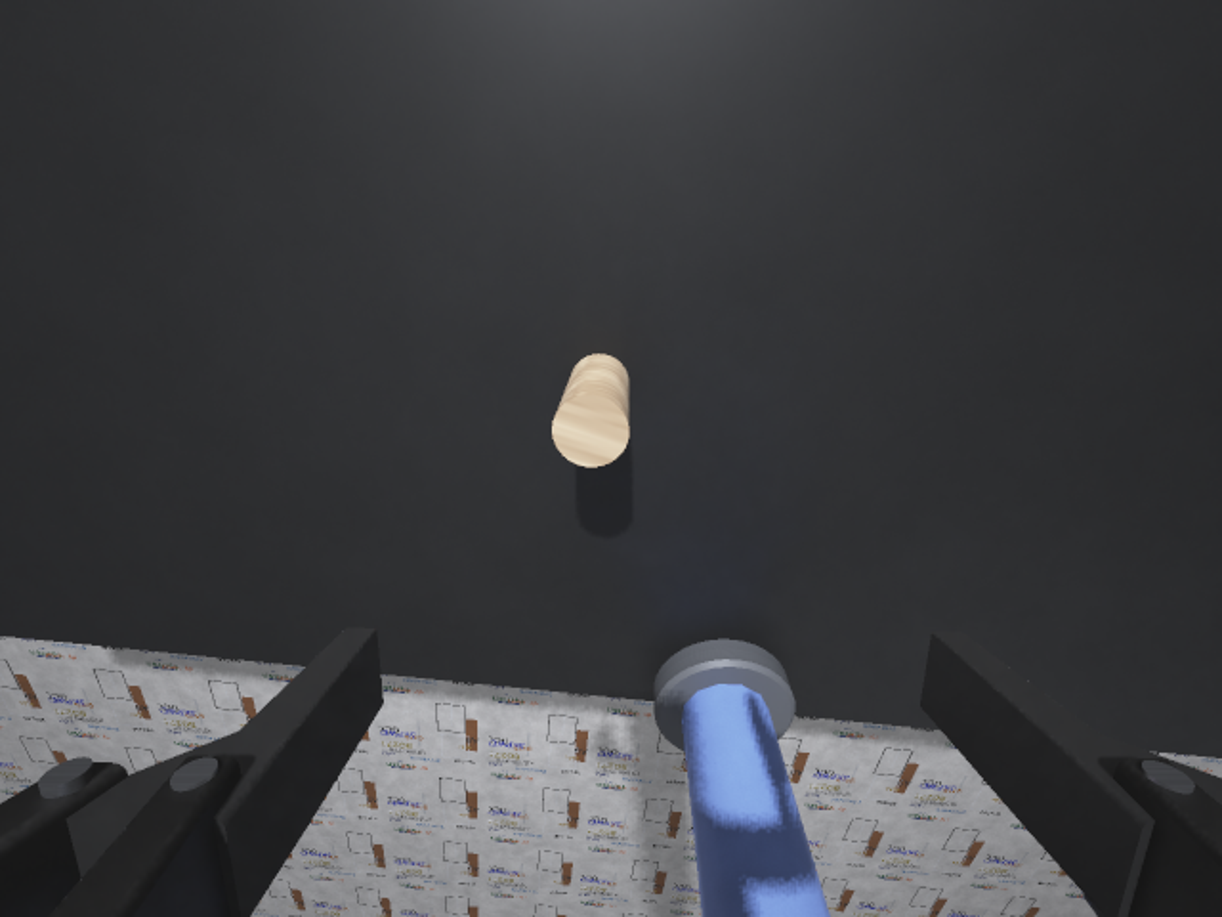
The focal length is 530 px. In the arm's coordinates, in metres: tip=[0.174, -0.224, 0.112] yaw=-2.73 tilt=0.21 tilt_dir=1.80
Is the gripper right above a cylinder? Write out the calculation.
Cylinder: pixel (594, 411)
Spot straight below the gripper: (639, 391)
Error right in the picture ≈ -0.019 m
Error up in the picture ≈ 0.012 m (measured in the arm's xy plane; from this camera angle, the point appears below the landing spot)
Picture right, in the arm's axes = (cos(yaw), sin(yaw)) = (cos(-2.73), sin(-2.73)) = (-0.916, -0.400)
Picture up, in the arm's axes = (-sin(yaw), cos(yaw)) = (0.400, -0.916)
Move = error right × picture right + error up × picture up = -0.019 × (-0.916, -0.400) + 0.012 × (0.400, -0.916) = (0.022, -0.003) m
New position = tip + move = (0.174, -0.224) + (0.022, -0.003) = (0.196, -0.227) m
Length of the move = √(0.022² + (-0.003)²) = 0.022 m
Lined up (within 0.02 m)? 0.022 ≥ 0.02, so no
